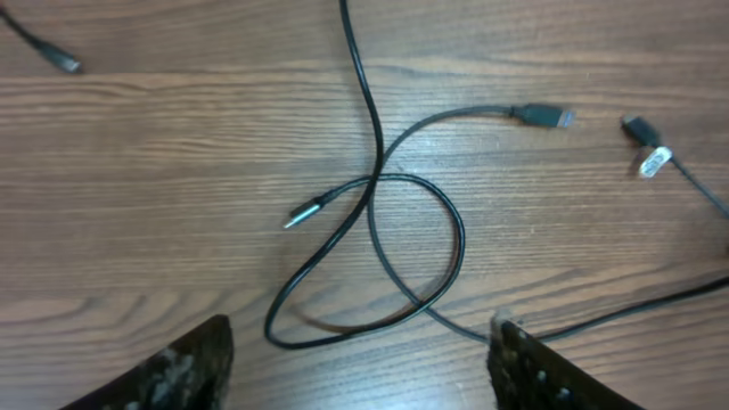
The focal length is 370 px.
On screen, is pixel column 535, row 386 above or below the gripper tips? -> Pixel column 535, row 386 appears below the gripper tips in the camera image.
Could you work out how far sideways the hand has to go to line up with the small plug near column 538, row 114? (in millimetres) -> From here, 125 mm to the right.
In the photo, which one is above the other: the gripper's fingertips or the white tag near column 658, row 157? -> The white tag near column 658, row 157 appears above the gripper's fingertips in the photo.
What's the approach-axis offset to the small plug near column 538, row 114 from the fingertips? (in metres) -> About 0.198 m.
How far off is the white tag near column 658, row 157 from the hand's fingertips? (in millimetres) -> The gap is 280 mm.
